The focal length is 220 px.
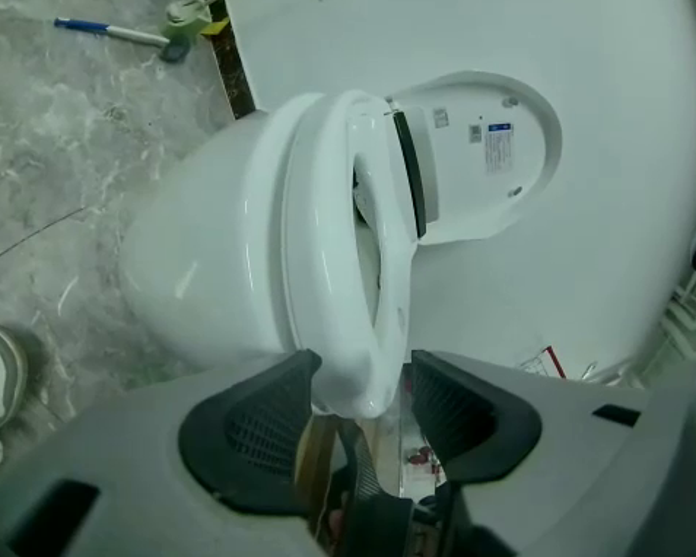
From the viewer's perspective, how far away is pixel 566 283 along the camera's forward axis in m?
0.745

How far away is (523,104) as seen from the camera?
37.4 centimetres

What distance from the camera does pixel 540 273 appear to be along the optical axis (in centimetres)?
73.9

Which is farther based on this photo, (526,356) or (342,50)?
(526,356)

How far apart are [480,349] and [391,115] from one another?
1165mm

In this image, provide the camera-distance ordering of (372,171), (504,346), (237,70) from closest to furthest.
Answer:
(372,171)
(237,70)
(504,346)

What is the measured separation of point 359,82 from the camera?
48.2 centimetres

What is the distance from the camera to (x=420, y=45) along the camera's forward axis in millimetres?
387

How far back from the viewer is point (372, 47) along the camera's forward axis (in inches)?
16.29

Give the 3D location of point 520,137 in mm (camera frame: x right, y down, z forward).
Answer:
(486, -385, 436)

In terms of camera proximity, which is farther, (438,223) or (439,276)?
(439,276)

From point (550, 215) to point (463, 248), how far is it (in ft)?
1.186

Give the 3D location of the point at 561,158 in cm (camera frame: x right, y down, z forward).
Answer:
(65.0, -34.6, 43.3)

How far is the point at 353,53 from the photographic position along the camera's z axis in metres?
0.431

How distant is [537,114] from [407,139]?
44.7 cm

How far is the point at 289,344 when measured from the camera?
0.348 feet

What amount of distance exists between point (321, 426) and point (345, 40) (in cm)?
119.9

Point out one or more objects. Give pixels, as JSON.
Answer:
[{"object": "bowl", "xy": [188, 271]}]
